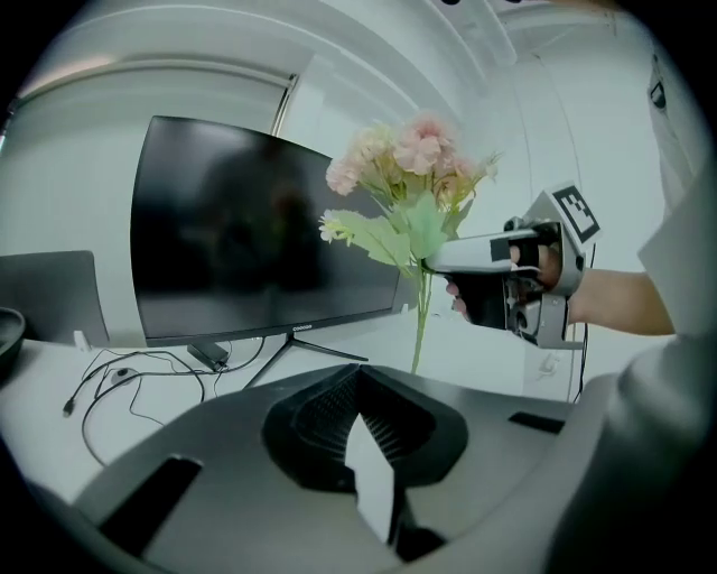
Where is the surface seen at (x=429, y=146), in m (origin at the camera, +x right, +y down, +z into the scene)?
(0.060, -0.117, 0.113)

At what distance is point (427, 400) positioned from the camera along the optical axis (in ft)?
0.18

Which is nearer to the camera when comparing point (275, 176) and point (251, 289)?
point (275, 176)

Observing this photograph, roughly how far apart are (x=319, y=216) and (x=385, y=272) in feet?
0.81

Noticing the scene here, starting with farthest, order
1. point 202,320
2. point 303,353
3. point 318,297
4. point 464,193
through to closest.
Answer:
point 303,353 → point 318,297 → point 202,320 → point 464,193

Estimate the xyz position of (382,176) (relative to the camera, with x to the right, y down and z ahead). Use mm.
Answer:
(23, -104, 145)

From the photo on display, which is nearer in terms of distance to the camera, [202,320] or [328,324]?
[202,320]

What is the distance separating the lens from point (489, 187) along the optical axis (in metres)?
0.80

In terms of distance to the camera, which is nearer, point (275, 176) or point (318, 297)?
point (275, 176)

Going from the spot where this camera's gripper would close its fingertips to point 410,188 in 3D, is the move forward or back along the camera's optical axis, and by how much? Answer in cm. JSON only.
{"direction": "forward", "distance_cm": 3.4}

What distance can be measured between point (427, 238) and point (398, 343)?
0.48 metres

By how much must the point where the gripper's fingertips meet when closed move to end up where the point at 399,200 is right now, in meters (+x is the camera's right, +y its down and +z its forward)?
(0.030, -0.134, 0.038)

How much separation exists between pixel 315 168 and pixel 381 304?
15.35 inches

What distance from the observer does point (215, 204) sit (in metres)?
0.19

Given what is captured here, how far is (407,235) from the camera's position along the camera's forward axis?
0.442 ft

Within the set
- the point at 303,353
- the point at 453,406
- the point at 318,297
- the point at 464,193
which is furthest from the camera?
the point at 303,353

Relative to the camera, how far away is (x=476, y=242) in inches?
4.72

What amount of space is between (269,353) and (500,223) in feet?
4.07

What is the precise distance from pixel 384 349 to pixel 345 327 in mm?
161

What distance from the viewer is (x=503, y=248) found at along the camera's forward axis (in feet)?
0.35

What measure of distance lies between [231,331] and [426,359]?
1.663ft

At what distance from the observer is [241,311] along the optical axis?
0.26 m

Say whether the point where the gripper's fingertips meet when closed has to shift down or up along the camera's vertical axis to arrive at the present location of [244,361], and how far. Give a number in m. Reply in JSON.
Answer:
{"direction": "down", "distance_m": 0.126}

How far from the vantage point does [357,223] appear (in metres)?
0.14

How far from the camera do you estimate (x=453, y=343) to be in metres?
0.59

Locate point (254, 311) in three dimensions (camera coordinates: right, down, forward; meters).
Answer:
(-0.189, 0.048, 0.277)

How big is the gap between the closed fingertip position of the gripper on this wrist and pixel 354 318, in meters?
0.35
